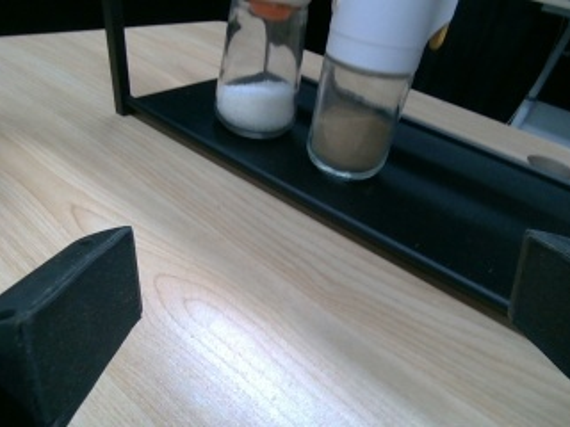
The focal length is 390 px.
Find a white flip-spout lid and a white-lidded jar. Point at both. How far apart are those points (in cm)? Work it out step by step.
White flip-spout lid: at (383, 31), depth ≈ 21.3 cm
White-lidded jar: at (260, 70), depth ≈ 27.6 cm
Offset in the image plane ≈ 7.3 cm
Depth offset = 27.6 − 21.3 = 6.3 cm
Distance = √(offset in the image plane² + depth offset²) = √(7.3² + 6.3²) = 9.6 cm
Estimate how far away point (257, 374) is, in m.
0.161
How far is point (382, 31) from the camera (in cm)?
21.4
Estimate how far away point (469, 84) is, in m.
1.865
